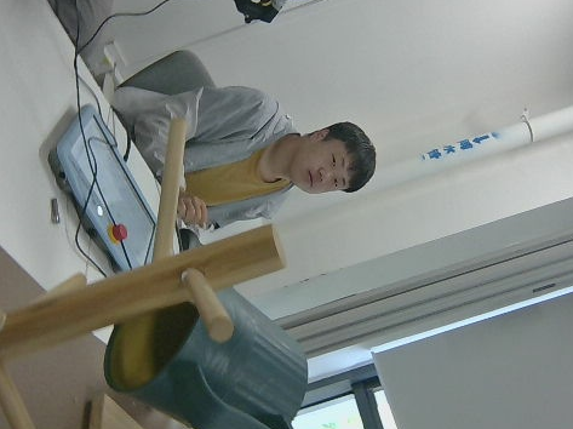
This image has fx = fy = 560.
Operator: the camera and the surface at 568,19 less than 4m apart? Yes or no?
Robot: Yes.
Operator: the camera and the surface at 112,249 less than 2m apart? Yes or no?
Robot: Yes.
Operator: the camera and the surface at 89,218 less than 0.4m apart? Yes or no?
Robot: No.
Operator: the camera and the surface at 127,402 less than 0.3m apart? Yes or no?
Robot: No.
Operator: the camera and the surface at 238,63 less than 1.2m apart? Yes or no?
Robot: No.
Operator: the camera and the surface at 430,33 less than 1.2m apart? Yes or no?
Robot: No.
